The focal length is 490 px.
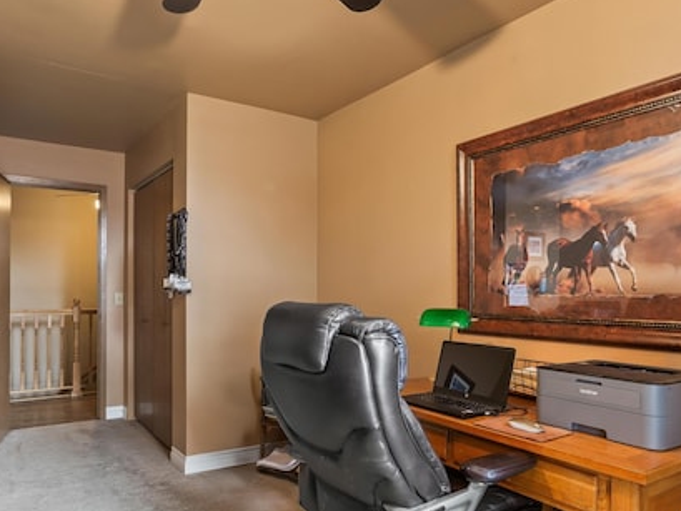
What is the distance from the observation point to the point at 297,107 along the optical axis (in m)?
3.56

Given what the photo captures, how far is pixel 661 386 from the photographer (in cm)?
151

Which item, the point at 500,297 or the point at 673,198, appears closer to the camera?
the point at 673,198

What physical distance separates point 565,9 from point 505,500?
6.67ft

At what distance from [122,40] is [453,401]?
2.39 metres

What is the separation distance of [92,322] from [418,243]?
440 cm

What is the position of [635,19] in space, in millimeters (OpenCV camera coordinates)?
(1133, -920, 2087)

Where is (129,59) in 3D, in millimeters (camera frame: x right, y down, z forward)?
(-1210, -1116, 2704)

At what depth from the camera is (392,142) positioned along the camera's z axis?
3.17 m

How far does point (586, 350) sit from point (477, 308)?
54 centimetres

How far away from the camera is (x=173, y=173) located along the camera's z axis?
3441 millimetres

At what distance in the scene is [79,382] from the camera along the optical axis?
522 centimetres

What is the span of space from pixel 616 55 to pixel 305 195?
2.16 m

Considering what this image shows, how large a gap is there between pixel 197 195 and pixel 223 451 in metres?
1.76

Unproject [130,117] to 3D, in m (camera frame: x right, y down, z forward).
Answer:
(-1.61, -1.05, 3.61)

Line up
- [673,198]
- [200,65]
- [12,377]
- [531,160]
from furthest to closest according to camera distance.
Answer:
[12,377]
[200,65]
[531,160]
[673,198]

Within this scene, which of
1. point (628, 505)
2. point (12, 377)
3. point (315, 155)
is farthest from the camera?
point (12, 377)

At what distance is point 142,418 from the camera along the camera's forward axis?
4174mm

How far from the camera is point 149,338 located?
3983 mm

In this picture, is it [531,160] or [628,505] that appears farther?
[531,160]

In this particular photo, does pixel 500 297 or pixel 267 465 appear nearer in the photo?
pixel 500 297

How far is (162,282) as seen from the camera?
143 inches

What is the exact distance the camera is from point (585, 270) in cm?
219
